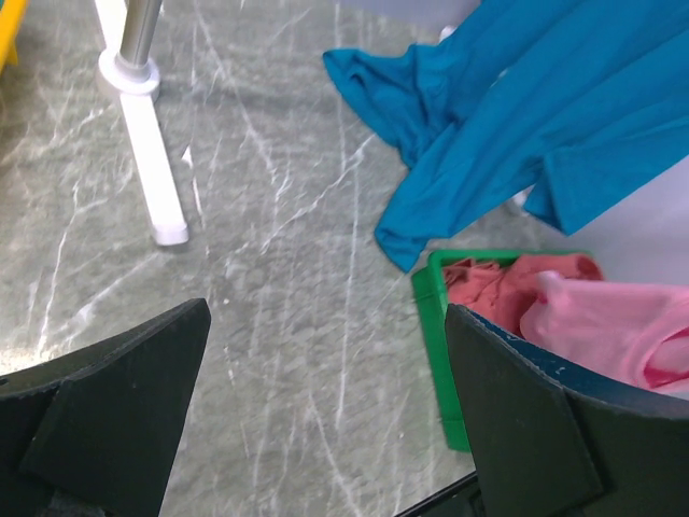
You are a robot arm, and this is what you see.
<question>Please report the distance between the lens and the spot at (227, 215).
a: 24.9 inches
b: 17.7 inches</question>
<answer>b</answer>
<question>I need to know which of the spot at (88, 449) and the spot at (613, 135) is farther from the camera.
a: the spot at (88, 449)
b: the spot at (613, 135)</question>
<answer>b</answer>
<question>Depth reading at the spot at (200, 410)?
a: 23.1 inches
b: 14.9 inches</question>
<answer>b</answer>
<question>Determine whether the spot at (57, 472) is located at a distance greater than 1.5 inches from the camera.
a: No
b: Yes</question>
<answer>b</answer>
